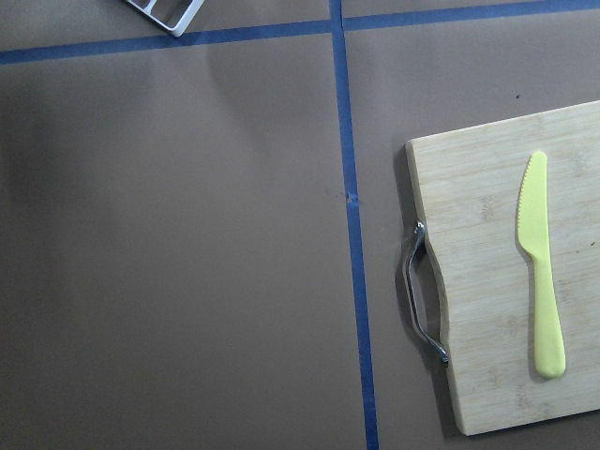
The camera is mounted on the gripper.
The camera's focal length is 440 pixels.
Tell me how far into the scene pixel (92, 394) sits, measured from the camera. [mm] About 343 mm.
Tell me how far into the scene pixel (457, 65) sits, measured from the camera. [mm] About 336 mm.
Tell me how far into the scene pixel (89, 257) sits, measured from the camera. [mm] About 337 mm.
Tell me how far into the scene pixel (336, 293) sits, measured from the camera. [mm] About 344 mm.
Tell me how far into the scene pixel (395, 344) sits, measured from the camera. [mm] About 347 mm.
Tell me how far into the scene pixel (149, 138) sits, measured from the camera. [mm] About 334 mm.
